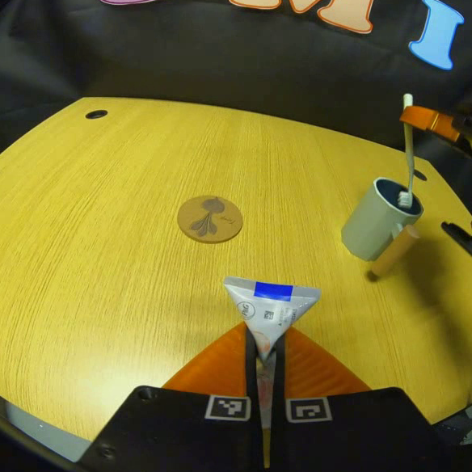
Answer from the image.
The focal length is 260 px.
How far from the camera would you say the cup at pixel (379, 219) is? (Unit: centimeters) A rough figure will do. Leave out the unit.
27

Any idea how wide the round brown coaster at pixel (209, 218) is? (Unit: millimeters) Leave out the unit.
79

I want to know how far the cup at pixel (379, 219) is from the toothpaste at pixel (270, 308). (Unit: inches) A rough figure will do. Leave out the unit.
8

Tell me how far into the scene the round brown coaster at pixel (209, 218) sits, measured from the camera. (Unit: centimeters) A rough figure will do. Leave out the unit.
30

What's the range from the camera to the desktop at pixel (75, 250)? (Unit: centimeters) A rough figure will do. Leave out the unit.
22

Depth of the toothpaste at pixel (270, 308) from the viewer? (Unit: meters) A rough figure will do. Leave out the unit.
0.13

